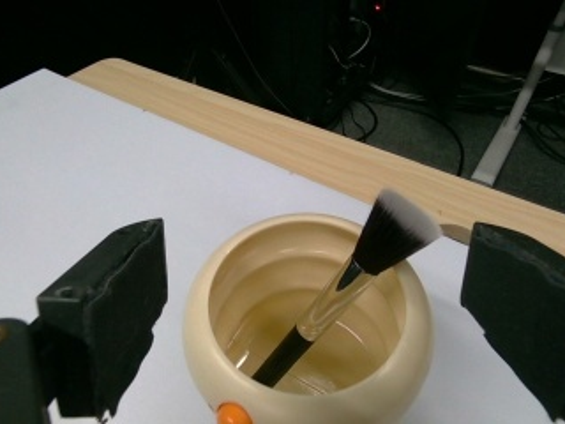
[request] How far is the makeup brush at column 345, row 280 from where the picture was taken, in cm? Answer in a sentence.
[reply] From the viewpoint of this photo, the makeup brush at column 345, row 280 is 16.0 centimetres away.
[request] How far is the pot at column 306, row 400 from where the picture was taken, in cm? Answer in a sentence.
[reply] From the viewpoint of this photo, the pot at column 306, row 400 is 12.7 centimetres away.
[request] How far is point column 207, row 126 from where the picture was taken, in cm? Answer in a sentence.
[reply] From the viewpoint of this photo, point column 207, row 126 is 43.4 centimetres away.
